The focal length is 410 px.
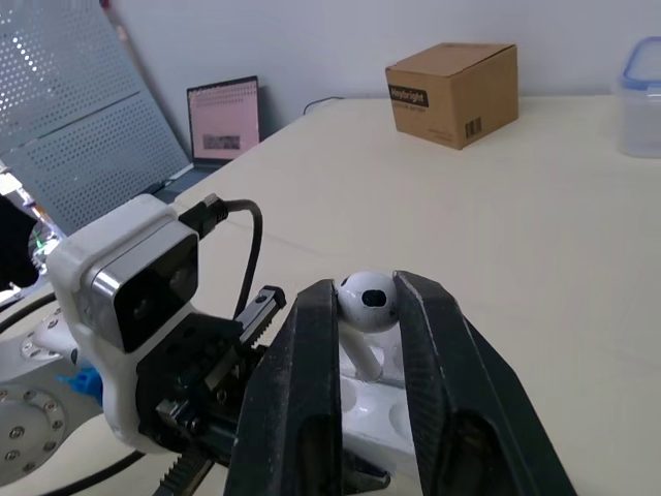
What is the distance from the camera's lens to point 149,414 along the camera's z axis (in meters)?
0.164

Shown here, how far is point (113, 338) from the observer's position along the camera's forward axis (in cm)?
14.5

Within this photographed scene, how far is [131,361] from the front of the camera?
15.8 cm

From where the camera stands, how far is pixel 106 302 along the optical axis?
0.133m

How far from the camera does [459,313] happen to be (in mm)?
75

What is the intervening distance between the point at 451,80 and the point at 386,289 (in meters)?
0.439

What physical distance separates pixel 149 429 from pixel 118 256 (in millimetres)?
78

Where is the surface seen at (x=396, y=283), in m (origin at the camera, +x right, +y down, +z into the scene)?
(0.015, 0.008, 0.097)

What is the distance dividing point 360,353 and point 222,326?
84 millimetres

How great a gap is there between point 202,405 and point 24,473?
0.133 meters

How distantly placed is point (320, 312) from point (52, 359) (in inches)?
7.52

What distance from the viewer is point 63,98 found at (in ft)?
3.727

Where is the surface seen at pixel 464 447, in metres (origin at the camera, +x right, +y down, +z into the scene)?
(0.020, 0.030, 0.061)

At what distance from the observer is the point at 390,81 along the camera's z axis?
1.849ft

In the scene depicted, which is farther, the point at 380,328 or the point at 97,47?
the point at 97,47

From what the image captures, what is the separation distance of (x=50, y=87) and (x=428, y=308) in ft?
4.588

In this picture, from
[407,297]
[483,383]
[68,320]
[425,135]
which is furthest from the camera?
[425,135]

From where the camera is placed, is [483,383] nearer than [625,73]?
Yes

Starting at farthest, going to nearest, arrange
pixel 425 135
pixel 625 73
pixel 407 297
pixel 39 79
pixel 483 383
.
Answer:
1. pixel 39 79
2. pixel 425 135
3. pixel 625 73
4. pixel 407 297
5. pixel 483 383

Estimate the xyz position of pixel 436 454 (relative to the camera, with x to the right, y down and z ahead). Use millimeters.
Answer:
(17, 33, 64)

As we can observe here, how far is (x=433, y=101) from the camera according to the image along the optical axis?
1.663ft

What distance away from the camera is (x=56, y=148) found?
116.2cm

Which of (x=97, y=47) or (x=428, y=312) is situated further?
(x=97, y=47)
